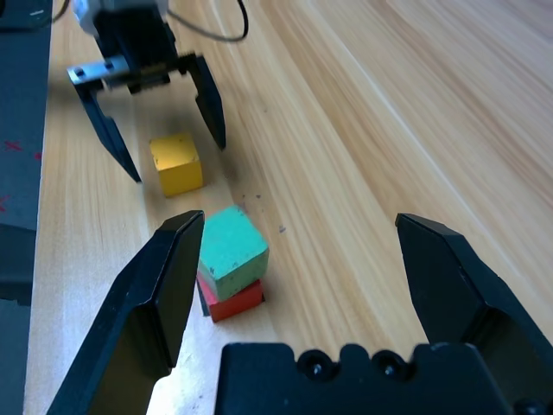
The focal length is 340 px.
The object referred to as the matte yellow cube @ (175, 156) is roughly 55 millimetres long.
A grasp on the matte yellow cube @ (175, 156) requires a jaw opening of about 38 millimetres.
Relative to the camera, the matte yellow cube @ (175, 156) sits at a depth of 313 millimetres.
